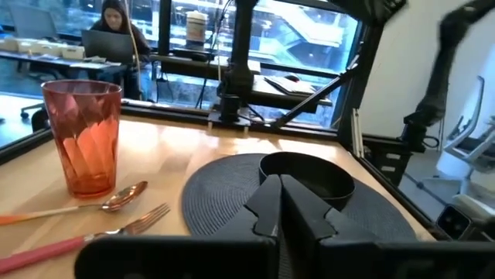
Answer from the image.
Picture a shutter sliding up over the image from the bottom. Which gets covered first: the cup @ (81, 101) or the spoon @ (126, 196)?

the spoon

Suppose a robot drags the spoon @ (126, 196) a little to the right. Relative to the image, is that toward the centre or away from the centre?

toward the centre

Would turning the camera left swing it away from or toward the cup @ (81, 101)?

toward

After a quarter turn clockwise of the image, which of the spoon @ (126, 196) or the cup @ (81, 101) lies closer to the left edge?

the spoon

